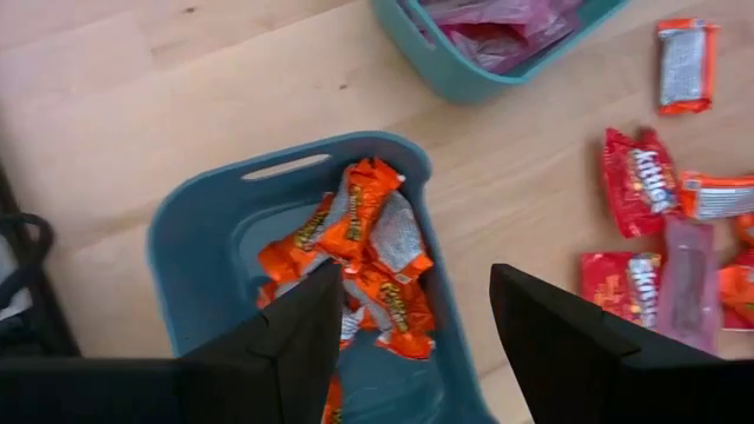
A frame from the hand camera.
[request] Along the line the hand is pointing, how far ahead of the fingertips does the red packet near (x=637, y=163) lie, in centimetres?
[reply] 18.0 cm from the fingertips.
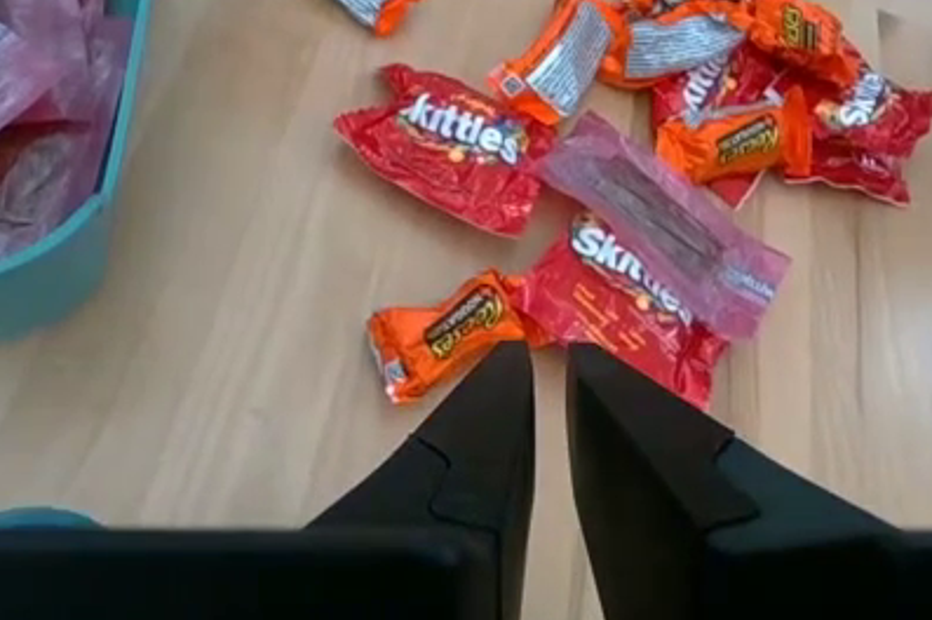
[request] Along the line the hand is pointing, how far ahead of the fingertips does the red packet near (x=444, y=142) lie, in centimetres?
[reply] 20.0 cm from the fingertips.
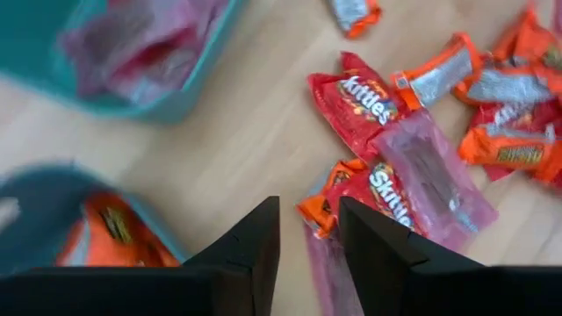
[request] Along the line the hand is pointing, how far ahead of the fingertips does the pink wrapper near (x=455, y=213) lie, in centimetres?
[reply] 10.5 cm from the fingertips.
